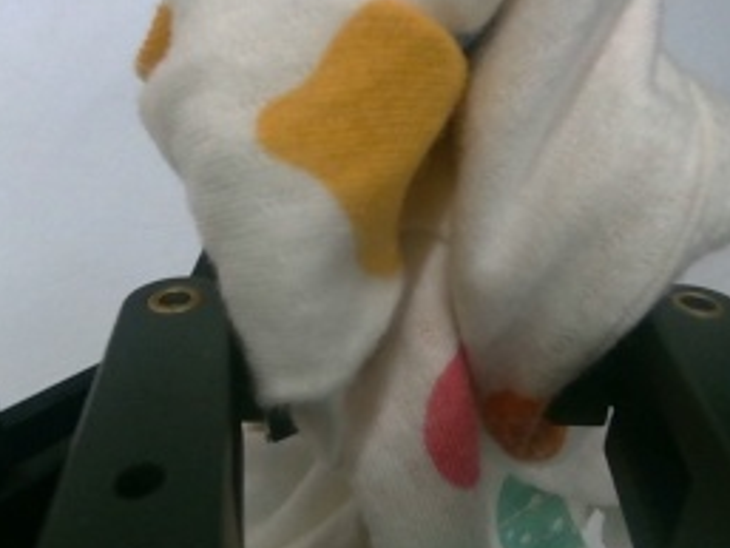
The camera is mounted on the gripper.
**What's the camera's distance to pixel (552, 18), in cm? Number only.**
7.1

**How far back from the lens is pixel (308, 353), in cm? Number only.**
7.4

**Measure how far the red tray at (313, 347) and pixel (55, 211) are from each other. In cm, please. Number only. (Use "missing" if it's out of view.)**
missing

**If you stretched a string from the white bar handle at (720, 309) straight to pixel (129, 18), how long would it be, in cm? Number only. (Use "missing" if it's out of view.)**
missing

